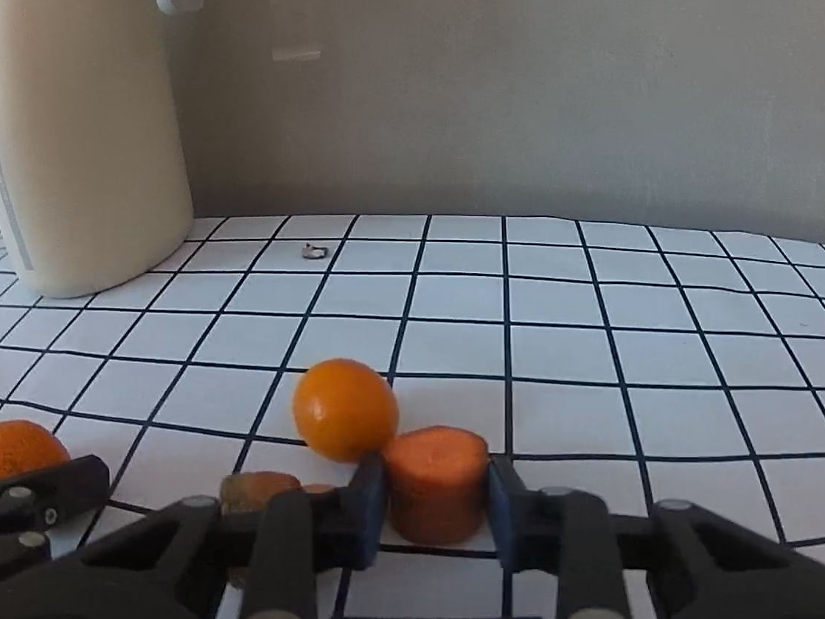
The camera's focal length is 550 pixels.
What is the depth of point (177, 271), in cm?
30.5
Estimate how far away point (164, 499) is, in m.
0.173
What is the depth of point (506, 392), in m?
0.217
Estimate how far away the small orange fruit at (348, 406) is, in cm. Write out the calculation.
Real size ≈ 3.3 cm
Edges: (298, 430), (389, 387)
Size in the image = sqrt((389 - 298)^2 + (430 - 387)^2) = 101 px
Depth = focal length * real size / size in the image = 550 * 3.3 / 101 = 18.0 cm
